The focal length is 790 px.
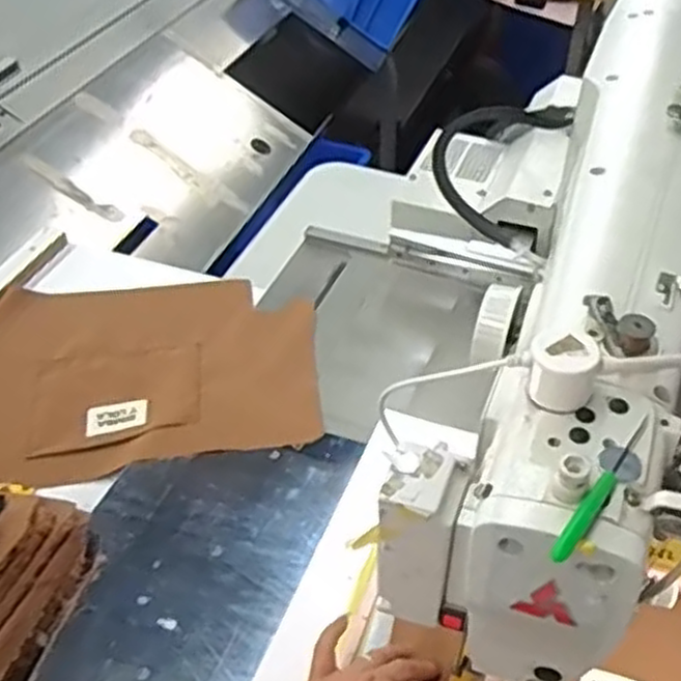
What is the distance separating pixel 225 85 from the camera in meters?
1.74

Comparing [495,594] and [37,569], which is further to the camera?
[37,569]

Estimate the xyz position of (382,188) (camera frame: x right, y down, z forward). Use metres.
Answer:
(0.076, -0.254, 1.394)

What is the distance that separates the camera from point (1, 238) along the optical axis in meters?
1.24

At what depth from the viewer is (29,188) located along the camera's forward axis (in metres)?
1.31

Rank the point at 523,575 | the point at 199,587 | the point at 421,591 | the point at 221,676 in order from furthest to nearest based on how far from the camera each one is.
the point at 199,587 > the point at 221,676 > the point at 421,591 > the point at 523,575

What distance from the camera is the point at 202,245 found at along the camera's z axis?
146.1 cm

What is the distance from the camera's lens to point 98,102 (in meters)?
1.50

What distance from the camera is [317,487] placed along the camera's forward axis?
0.74m

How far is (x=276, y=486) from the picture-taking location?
74.0 cm

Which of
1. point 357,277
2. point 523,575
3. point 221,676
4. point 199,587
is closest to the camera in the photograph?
point 523,575

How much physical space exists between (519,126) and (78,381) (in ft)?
2.13

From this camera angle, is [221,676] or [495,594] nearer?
[495,594]

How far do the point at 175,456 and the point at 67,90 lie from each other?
909 mm

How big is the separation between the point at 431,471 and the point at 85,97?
1.24 metres

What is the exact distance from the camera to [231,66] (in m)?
1.77

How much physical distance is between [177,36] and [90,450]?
114.8 centimetres

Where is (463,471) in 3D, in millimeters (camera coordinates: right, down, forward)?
(70, 74, 439)

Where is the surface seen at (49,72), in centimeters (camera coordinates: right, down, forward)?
(-47.8, -43.8, 146.7)

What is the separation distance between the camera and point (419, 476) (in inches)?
16.93

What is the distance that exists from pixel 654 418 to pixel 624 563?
0.10 metres

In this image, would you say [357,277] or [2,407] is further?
[357,277]

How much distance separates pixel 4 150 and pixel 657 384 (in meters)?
1.15
